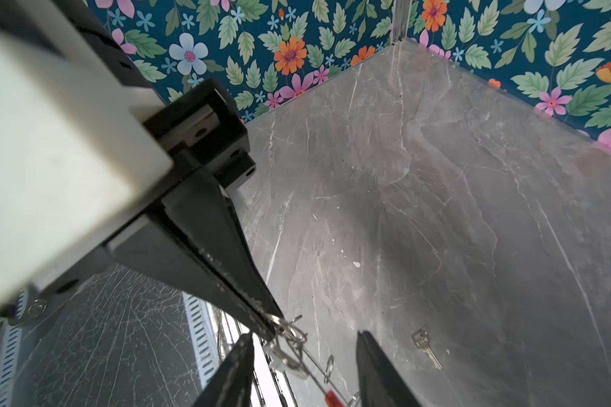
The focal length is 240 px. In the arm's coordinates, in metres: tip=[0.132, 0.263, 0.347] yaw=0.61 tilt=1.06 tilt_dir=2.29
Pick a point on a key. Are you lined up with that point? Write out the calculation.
Key: at (421, 339)
Where the gripper would land if it went straight down: (344, 367)
Gap right in the image ≈ 0.121 m
Gap up in the image ≈ 0.031 m
Image right, in the arm's axes = (cos(yaw), sin(yaw)) = (cos(0.61), sin(0.61)) = (0.820, 0.573)
Image up, in the arm's axes = (-sin(yaw), cos(yaw)) = (-0.573, 0.820)
Move = gap right × image right + gap up × image up = 0.121 × (0.820, 0.573) + 0.031 × (-0.573, 0.820) = (0.081, 0.095) m
New position = tip + move = (0.132, 0.263) + (0.081, 0.095) = (0.213, 0.358) m
Length of the move = √(0.081² + 0.095²) = 0.125 m
Lined up (within 0.02 m)? 0.125 ≥ 0.02, so no
